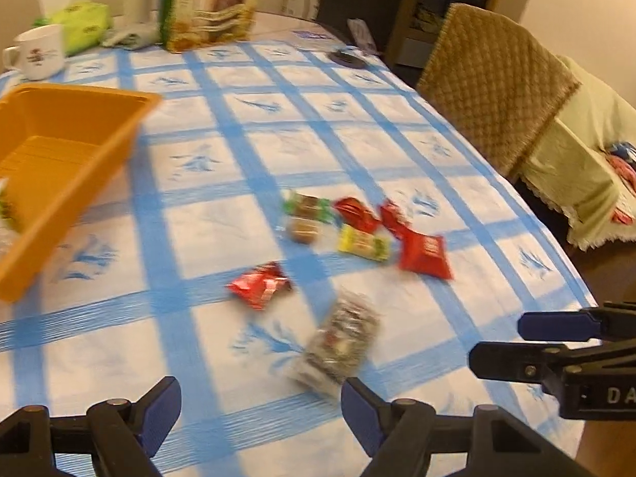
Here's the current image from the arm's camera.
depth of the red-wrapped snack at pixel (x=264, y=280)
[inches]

11.5 in

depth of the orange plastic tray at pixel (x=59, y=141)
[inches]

15.3 in

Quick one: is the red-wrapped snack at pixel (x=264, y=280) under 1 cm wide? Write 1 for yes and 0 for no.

0

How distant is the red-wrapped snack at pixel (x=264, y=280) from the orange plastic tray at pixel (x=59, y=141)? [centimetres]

31.4 cm

